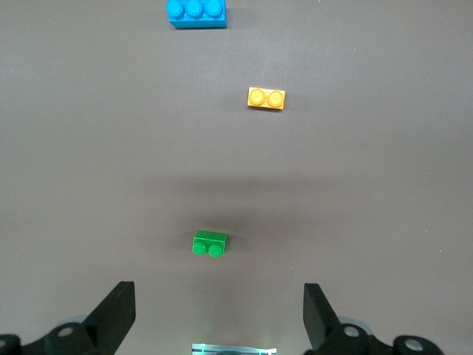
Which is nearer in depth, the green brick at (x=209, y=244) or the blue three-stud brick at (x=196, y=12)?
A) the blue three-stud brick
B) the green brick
A
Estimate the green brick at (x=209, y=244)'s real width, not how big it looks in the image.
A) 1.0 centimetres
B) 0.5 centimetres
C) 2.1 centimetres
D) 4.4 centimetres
D
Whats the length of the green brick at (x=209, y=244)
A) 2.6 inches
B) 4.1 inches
A
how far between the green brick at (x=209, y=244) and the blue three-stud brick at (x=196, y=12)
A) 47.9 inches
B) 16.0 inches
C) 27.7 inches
B
